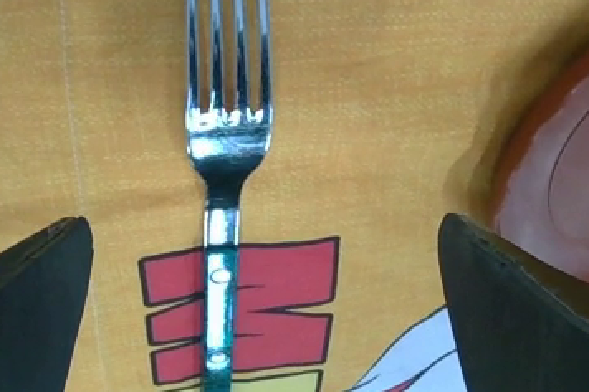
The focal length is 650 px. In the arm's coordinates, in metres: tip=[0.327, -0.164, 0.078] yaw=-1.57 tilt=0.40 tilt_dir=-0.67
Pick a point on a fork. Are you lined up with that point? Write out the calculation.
Fork: pixel (229, 139)
Going straight down, the gripper lands at: (220, 126)
Error right in the picture: about 0.002 m
Error up in the picture: about -0.005 m
Picture right, in the arm's axes = (cos(yaw), sin(yaw)) = (cos(-1.57), sin(-1.57)) = (0.001, -1.000)
Picture up, in the arm's axes = (-sin(yaw), cos(yaw)) = (1.000, 0.001)
Move = error right * picture right + error up * picture up = 0.002 * (0.001, -1.000) + (-0.005) * (1.000, 0.001) = (-0.005, -0.002) m
Target = tip + move = (0.327, -0.164) + (-0.005, -0.002) = (0.322, -0.166) m
Distance to move = sqrt((-0.005)^2 + (-0.002)^2) = 0.005 m
Lined up (within 0.02 m)? 0.005 < 0.02, so yes
